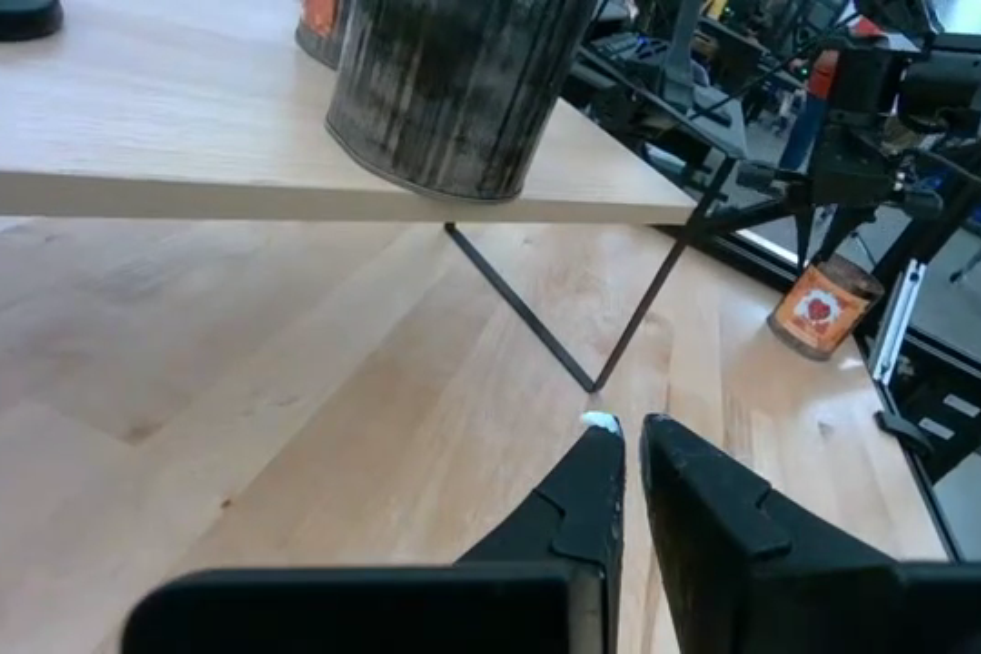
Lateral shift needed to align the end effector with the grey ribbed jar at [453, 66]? My estimate is 48 mm to the left.
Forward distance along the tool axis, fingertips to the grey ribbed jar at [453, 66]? Approximately 103 mm.
